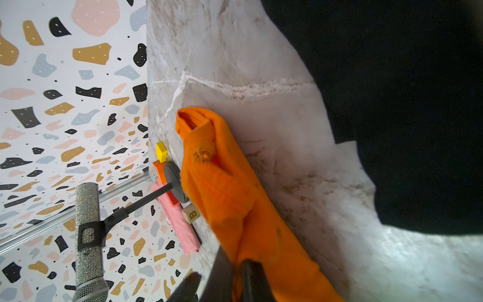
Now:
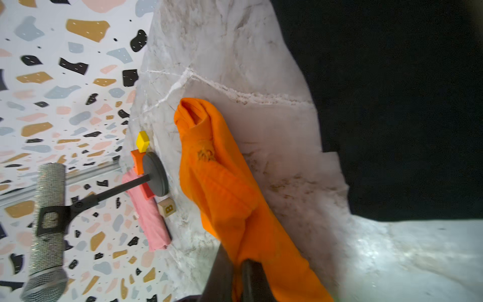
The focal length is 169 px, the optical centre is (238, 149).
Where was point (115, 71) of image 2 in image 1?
[126, 89]
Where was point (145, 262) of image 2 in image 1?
[183, 264]
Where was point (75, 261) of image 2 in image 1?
[123, 266]
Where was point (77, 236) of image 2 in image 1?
[122, 244]
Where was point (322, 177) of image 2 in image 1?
[342, 173]
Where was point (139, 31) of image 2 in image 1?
[139, 45]
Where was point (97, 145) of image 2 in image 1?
[127, 160]
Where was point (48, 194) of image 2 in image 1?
[84, 212]
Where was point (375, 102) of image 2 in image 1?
[401, 64]
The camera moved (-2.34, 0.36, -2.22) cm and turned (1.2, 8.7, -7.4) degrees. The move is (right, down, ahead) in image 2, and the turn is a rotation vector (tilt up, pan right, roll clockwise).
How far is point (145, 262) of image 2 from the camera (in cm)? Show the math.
Same point in image 1: (183, 264)
Lens distortion: small, but non-square pixels can throw off triangulation
Depth ≈ 73.2 cm
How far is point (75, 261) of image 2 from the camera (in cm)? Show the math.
Same point in image 1: (123, 266)
Lens distortion: small, but non-square pixels can throw off triangulation
Depth ≈ 61.9 cm
